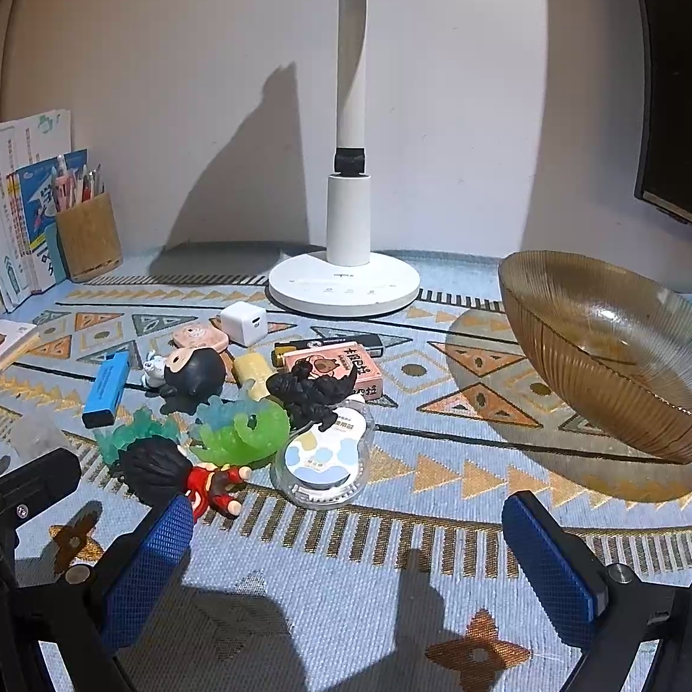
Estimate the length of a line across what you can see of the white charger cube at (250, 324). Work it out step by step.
Actual span: about 3.8 cm
Edges: (220, 324), (267, 324)
Apparent span = 267 - 220 = 47 px
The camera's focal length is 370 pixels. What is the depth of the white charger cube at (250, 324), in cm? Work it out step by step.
Depth = focal length * actual span / apparent span = 370 * 3.8 / 47 = 29.9 cm
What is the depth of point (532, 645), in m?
0.113
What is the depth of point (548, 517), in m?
0.086
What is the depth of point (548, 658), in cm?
10.7
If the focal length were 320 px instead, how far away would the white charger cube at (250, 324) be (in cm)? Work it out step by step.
Depth = focal length * actual span / apparent span = 320 * 3.8 / 47 = 25.9 cm
